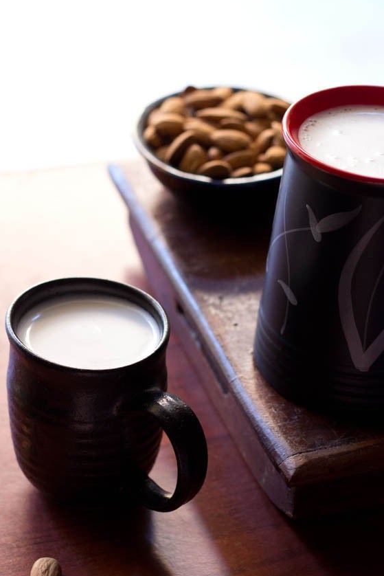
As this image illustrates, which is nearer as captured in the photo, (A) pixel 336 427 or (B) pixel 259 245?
(A) pixel 336 427

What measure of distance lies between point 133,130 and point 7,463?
0.38 metres

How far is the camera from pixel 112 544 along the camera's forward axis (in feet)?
1.91

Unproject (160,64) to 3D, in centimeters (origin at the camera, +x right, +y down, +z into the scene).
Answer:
(-7, -50, 186)

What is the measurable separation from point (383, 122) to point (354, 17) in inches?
57.9

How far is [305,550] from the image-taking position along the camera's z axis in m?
0.59

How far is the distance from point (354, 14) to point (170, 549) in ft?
5.42

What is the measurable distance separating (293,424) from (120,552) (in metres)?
0.15

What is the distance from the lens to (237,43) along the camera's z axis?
1934mm

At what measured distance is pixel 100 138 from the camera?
1.65 m

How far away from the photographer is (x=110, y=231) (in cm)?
92

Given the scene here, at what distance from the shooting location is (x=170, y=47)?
1.91 m

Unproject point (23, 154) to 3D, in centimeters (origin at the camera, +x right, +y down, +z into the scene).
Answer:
(-29, -23, 145)

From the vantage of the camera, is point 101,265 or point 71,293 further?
point 101,265

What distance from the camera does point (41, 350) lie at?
21.8 inches

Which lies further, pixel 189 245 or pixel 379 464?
pixel 189 245

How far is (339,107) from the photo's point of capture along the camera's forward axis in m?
0.61

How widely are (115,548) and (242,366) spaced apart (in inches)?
6.7

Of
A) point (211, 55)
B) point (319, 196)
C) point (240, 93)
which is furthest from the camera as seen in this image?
point (211, 55)

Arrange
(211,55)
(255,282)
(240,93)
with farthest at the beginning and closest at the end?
(211,55)
(240,93)
(255,282)

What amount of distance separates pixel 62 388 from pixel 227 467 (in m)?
0.19

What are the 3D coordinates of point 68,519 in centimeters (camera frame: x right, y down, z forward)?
(-9, 17, 60)

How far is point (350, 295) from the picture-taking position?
544 mm
